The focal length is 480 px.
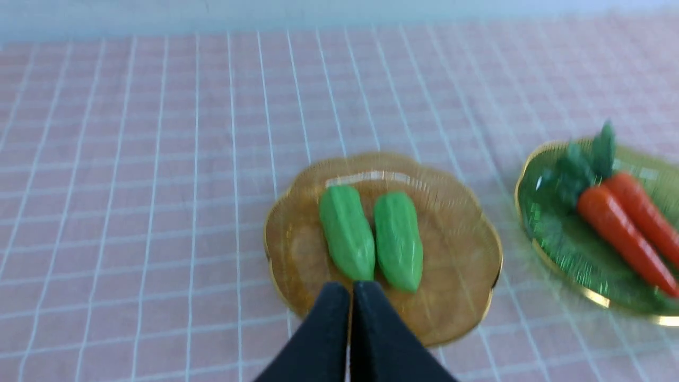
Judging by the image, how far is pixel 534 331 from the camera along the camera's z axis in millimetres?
462

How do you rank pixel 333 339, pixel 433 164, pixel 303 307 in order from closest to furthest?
1. pixel 333 339
2. pixel 303 307
3. pixel 433 164

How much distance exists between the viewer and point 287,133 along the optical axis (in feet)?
1.977

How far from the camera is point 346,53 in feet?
2.333

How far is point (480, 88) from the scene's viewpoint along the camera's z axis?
0.682 metres

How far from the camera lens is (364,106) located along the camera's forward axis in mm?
643

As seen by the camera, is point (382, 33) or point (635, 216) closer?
point (635, 216)

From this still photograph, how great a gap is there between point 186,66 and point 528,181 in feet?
1.554

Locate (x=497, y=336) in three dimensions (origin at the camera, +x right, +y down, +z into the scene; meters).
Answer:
(0.148, 0.132, 0.456)

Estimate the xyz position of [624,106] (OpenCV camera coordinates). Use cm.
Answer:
(40.2, -12.9, 68.7)

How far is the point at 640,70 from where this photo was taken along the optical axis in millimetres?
740

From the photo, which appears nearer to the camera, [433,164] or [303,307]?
[303,307]

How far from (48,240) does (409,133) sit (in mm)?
429

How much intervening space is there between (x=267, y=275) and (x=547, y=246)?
0.961ft

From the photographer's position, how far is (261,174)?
0.560m

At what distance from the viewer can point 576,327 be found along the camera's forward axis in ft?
1.536

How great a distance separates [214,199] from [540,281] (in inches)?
14.18

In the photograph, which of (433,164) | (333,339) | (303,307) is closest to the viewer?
(333,339)

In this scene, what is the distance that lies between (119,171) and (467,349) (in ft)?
1.392

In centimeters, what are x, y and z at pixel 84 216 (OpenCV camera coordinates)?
(-27.7, 2.1, 51.8)

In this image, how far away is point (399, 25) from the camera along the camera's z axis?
761mm

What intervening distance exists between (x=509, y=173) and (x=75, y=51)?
2.003 feet
